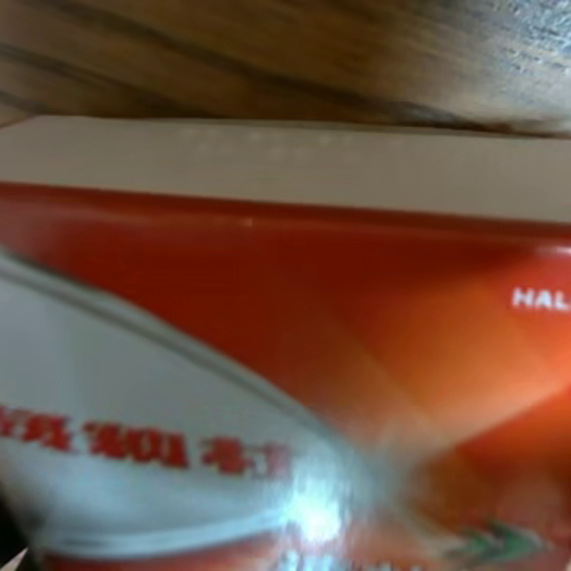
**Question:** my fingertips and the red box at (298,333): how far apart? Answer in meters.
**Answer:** 0.054

